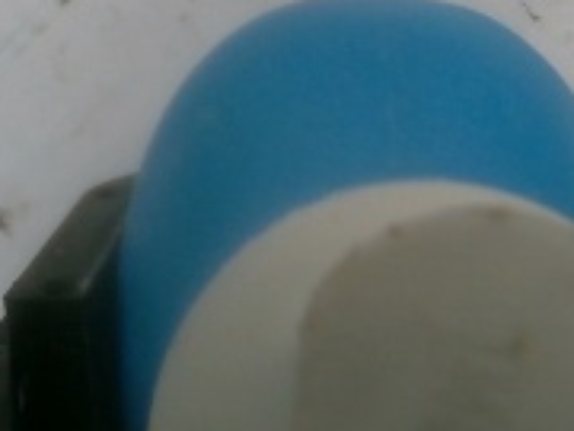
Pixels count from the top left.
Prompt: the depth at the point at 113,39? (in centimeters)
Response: 22.4 cm

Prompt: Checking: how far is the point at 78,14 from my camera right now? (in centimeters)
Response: 22.4 cm

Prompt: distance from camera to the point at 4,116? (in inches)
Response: 8.9 in

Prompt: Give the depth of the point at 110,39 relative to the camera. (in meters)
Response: 0.224 m

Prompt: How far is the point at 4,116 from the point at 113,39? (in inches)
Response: 1.7 in

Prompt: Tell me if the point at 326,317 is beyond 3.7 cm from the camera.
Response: yes

